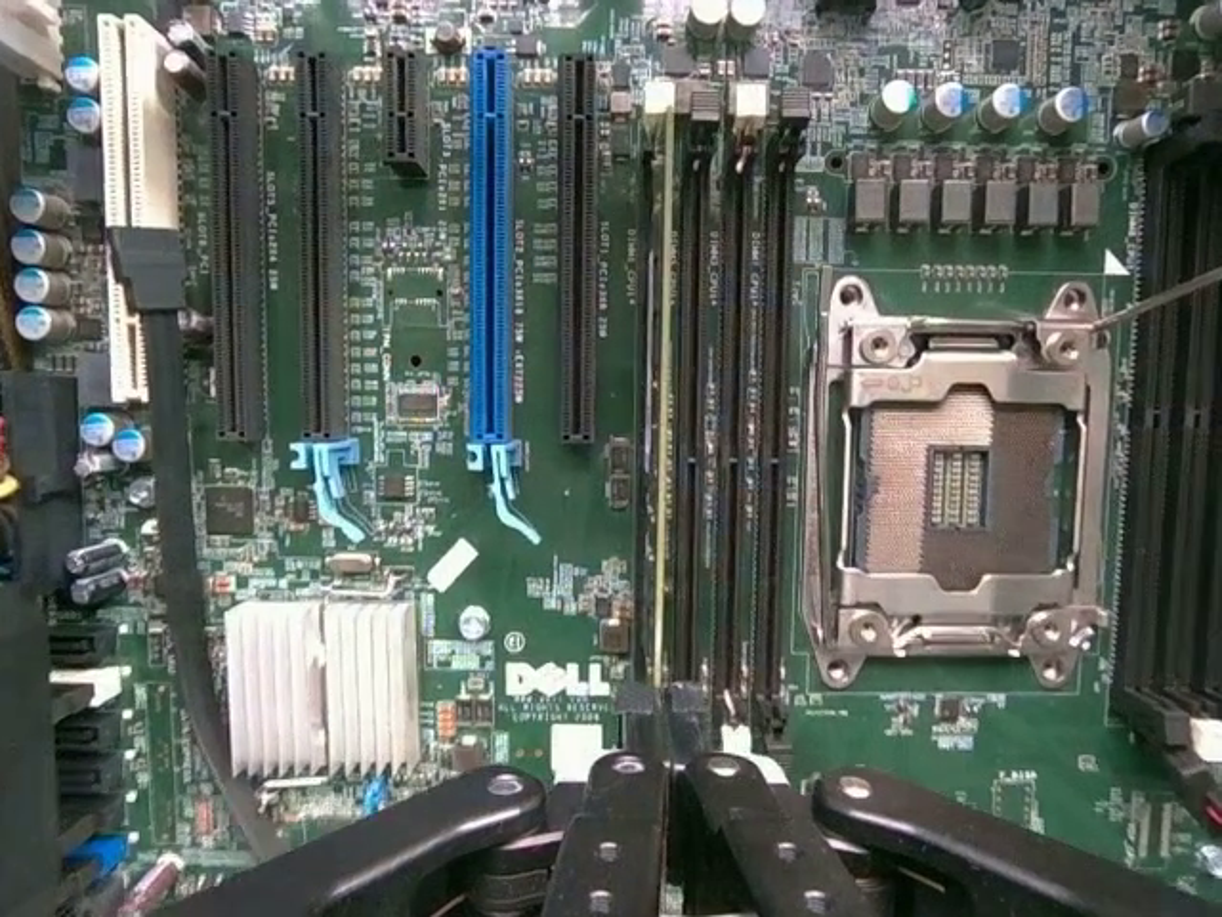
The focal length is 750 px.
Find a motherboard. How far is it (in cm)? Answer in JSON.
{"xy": [642, 344], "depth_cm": 18.5}
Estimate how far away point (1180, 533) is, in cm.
18.6
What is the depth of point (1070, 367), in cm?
18.4
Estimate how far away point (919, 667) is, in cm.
19.3
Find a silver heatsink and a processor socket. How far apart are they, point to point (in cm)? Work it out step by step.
Silver heatsink: at (325, 692), depth ≈ 18.5 cm
Processor socket: at (957, 449), depth ≈ 18.6 cm
Difference in the image plane ≈ 16.8 cm
Depth difference = 18.6 - 18.5 = 0.1 cm
Total distance = sqrt(difference in the image plane^2 + depth difference^2) = sqrt(16.8^2 + 0.1^2) = 16.8 cm
